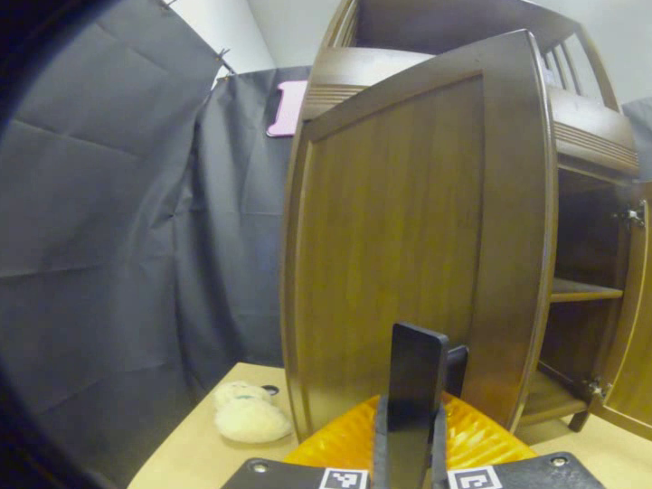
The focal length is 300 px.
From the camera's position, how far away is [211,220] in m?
1.044

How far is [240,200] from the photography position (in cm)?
105.8

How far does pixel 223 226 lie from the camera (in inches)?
41.26

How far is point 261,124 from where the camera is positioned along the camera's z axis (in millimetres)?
1114

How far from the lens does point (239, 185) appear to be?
3.488 ft

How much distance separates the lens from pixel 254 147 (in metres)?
1.072
